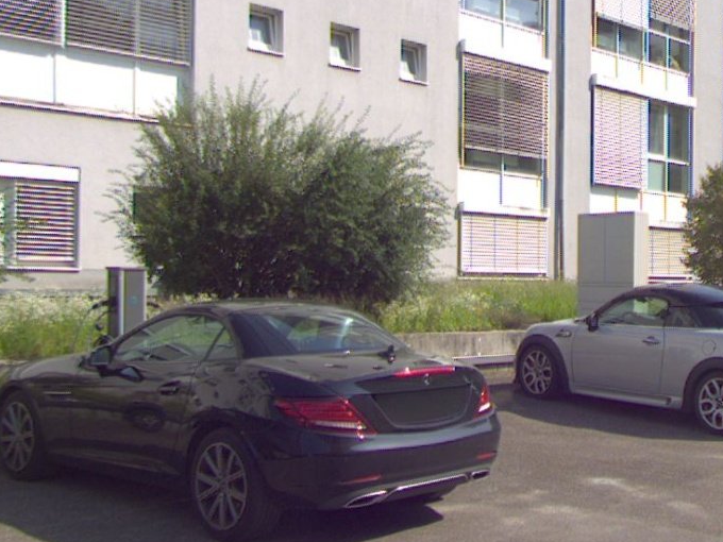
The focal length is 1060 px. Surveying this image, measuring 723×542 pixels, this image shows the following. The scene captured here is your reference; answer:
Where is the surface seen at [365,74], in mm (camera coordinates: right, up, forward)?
(109, 3438, 19365)

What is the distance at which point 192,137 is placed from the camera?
1340 cm

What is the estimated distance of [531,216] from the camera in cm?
2232

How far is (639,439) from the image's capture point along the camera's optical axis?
9.18 meters

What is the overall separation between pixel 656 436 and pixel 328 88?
35.8 ft

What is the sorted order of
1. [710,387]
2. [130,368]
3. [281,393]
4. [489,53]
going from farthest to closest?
[489,53], [710,387], [130,368], [281,393]

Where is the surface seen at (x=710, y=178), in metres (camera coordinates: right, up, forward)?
(7.65, 1.97, 22.38)

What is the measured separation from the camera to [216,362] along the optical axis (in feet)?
21.6

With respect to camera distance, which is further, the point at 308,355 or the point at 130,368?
the point at 130,368

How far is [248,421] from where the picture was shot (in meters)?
5.83

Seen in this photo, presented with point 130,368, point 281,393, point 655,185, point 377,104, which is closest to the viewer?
point 281,393

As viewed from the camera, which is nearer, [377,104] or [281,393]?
[281,393]

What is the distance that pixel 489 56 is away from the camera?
2162cm

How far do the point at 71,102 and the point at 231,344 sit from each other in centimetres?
1039

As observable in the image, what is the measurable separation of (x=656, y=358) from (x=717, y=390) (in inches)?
31.2

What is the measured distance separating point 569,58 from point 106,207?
1154cm

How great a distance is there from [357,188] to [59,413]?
5.77 metres

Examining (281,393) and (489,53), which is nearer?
(281,393)

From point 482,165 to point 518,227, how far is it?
158 cm

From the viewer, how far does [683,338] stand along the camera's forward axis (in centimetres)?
1014

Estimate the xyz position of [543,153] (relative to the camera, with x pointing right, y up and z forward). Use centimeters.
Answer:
(398, 246, 2263)

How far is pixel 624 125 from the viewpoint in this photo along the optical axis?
80.4 ft

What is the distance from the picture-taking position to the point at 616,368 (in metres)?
10.8
